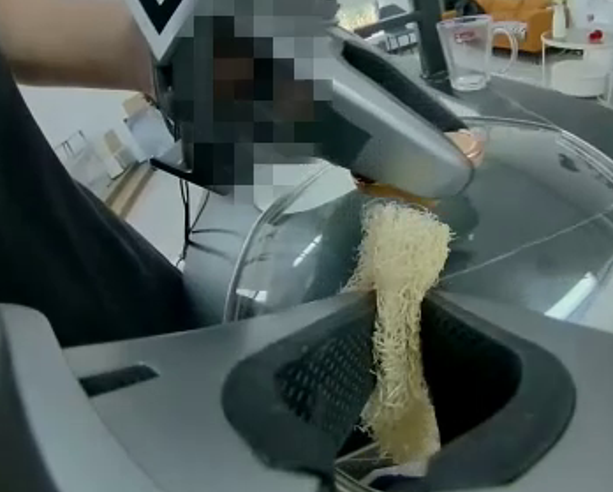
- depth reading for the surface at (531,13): 119 cm
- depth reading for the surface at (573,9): 98 cm
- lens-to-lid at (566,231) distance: 12 cm
